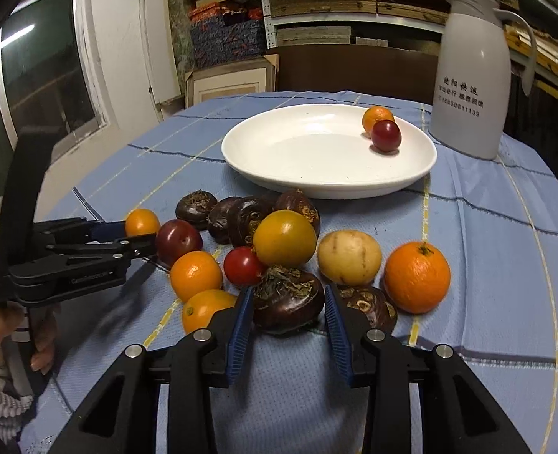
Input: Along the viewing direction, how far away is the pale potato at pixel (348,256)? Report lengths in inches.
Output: ~5.0 in
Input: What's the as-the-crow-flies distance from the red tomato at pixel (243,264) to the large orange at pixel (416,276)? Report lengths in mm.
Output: ~103 mm
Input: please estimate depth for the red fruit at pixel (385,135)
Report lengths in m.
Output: ~0.243 m
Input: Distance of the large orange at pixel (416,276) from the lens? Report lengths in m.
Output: ~0.114 m
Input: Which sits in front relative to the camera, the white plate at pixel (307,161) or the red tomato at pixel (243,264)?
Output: The red tomato
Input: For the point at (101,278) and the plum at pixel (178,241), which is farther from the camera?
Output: The plum at pixel (178,241)
